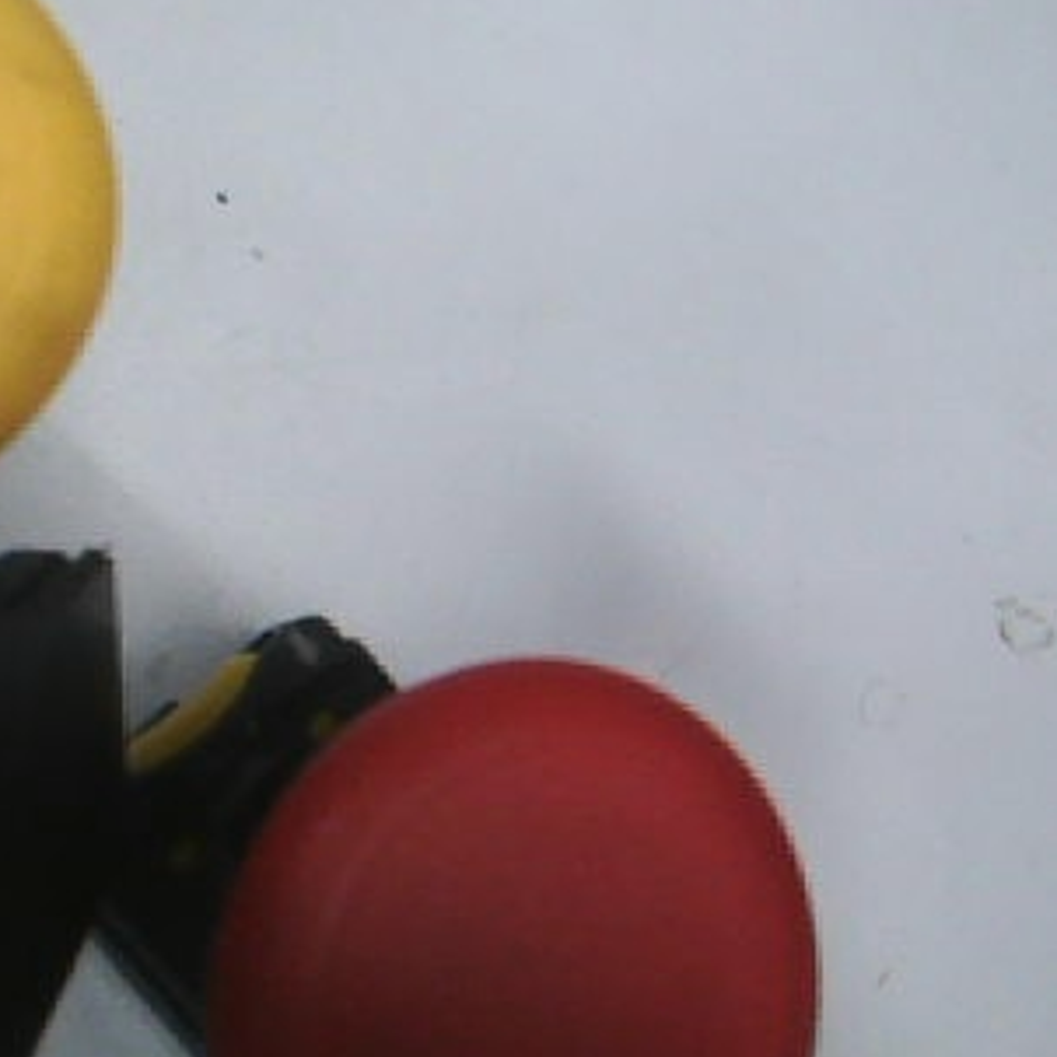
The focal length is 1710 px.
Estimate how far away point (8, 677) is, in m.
0.10
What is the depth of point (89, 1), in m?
0.18
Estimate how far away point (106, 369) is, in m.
0.17
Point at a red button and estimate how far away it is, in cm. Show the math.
Location: (519, 953)
Edge pixels: (222, 929), (810, 929)
Span in the image = 810 − 222 = 588 px
Real span ≈ 3.7 cm
Depth = focal length × real span / span in the image = 1710 × 3.7 / 588 = 10.8 cm
